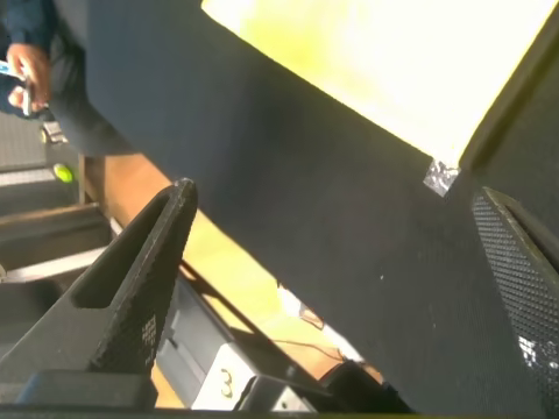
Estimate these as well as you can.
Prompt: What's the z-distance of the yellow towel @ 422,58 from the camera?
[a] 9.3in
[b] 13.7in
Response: [a]

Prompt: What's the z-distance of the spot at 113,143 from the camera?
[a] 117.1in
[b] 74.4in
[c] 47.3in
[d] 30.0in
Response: [c]

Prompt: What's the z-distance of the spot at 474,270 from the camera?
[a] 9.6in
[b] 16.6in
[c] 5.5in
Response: [a]

